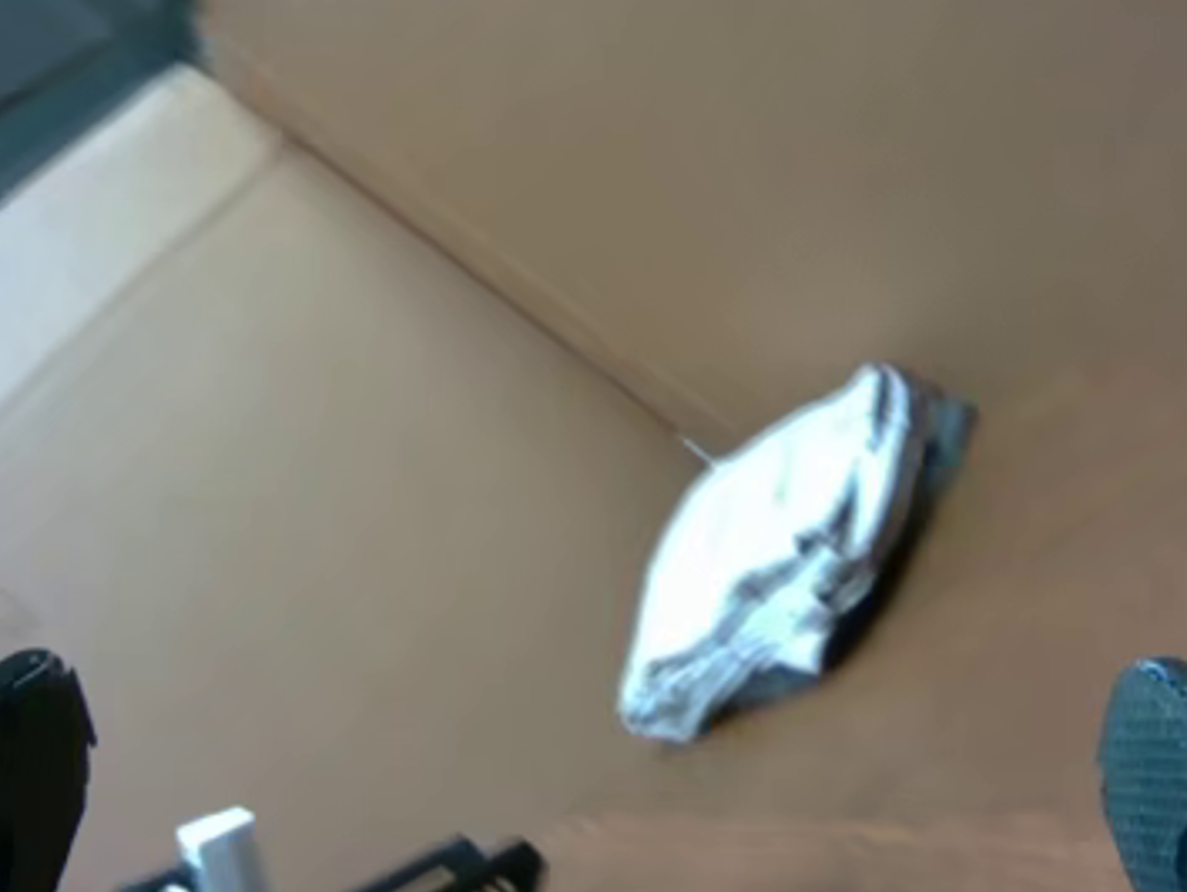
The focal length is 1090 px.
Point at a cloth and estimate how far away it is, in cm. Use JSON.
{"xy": [786, 531], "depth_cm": 78.5}
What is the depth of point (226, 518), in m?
1.07
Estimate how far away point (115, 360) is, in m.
1.11
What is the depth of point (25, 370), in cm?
108.9
